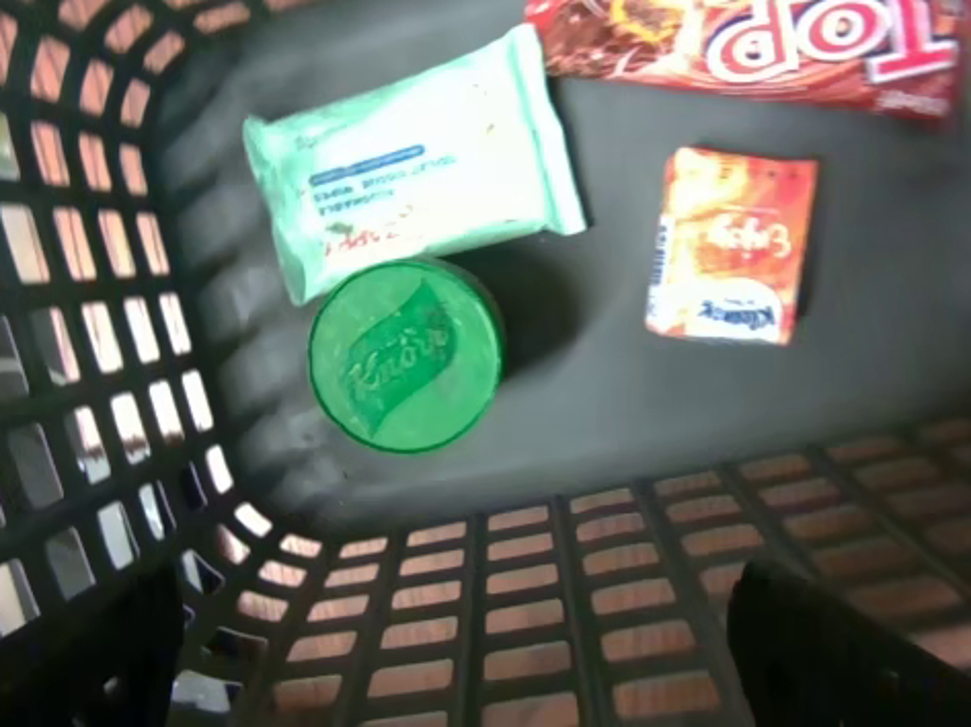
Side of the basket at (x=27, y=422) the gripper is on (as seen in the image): right
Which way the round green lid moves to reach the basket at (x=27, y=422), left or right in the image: left.
